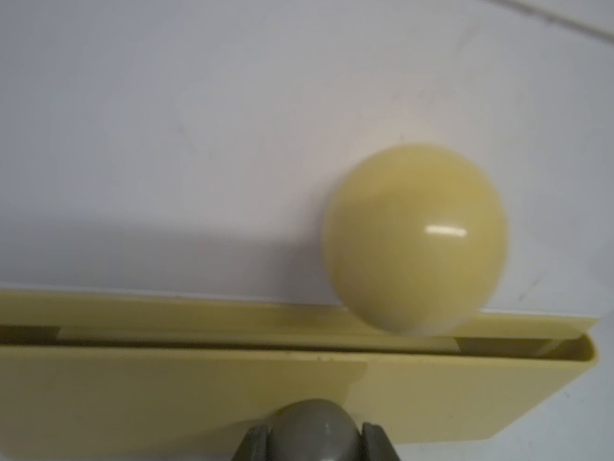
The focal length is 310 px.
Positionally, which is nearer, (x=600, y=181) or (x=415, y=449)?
(x=600, y=181)

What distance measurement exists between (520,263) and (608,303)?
46 mm

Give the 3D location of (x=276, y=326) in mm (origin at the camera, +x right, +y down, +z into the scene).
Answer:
(-7, 22, 74)

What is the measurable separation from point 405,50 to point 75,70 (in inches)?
1.78

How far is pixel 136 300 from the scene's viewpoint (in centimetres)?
6.1

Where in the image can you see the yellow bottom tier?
[164,394]

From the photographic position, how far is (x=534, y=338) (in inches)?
3.90

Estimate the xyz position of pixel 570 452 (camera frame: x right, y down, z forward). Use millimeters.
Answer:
(133, 105, 153)

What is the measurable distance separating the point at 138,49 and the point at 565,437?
230mm

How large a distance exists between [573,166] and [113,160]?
79 mm

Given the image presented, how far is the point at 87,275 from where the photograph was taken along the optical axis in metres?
0.057

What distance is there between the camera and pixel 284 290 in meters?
0.067

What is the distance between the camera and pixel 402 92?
49mm

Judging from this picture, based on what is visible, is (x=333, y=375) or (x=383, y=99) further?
(x=333, y=375)

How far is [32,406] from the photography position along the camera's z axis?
0.072 m

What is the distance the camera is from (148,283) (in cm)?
6.1

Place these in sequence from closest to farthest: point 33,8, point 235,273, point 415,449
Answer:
1. point 33,8
2. point 235,273
3. point 415,449

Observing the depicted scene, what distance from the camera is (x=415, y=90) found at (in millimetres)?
50
